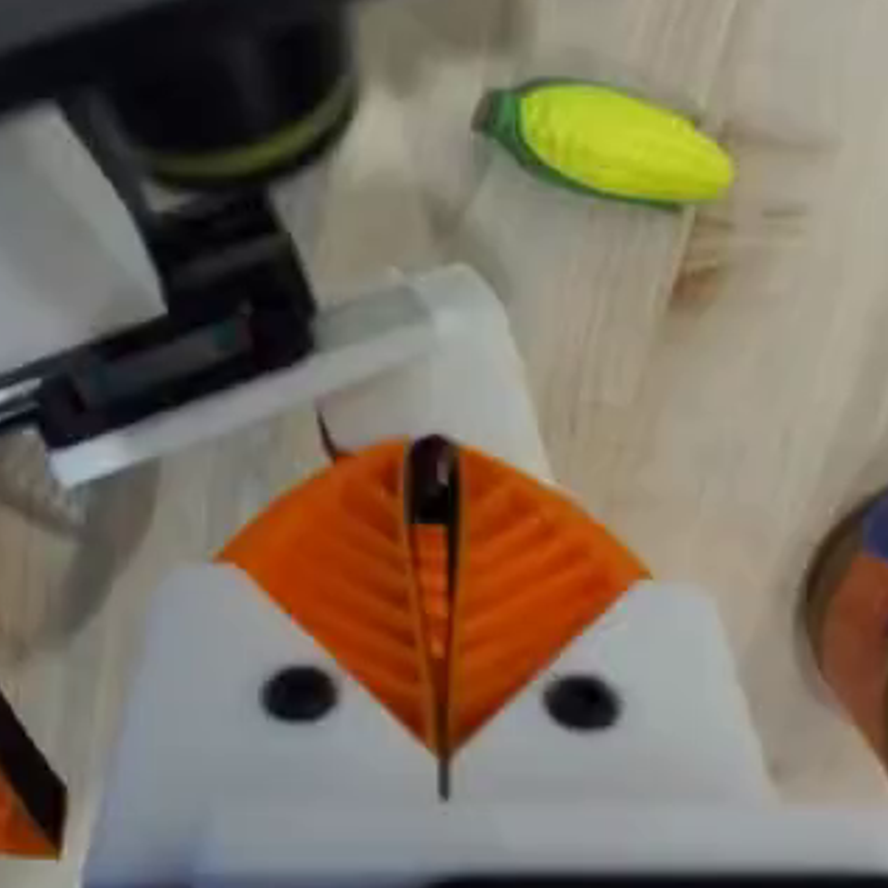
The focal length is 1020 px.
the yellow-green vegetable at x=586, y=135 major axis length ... 9 centimetres.
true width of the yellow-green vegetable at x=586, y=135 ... 3 centimetres.
